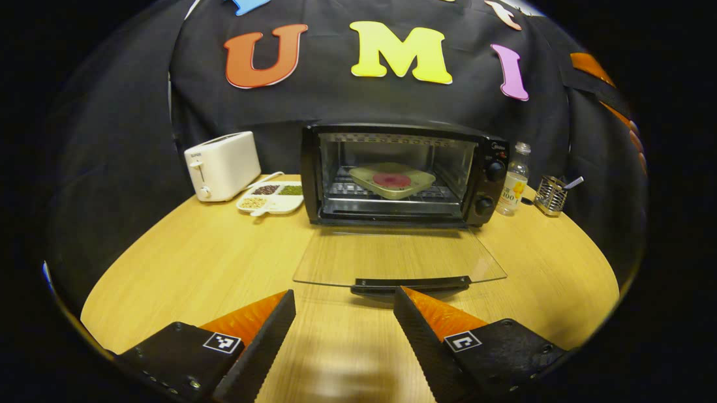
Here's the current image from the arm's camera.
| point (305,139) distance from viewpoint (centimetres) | 28.2 |
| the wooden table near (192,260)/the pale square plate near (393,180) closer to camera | wooden table |
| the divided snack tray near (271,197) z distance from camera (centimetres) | 44.3 |
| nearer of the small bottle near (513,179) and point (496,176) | point (496,176) |
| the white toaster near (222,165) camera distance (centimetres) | 40.0 |
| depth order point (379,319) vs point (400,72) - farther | point (400,72) |
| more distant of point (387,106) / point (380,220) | point (387,106) |
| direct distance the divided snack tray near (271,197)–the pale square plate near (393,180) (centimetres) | 26.9 |
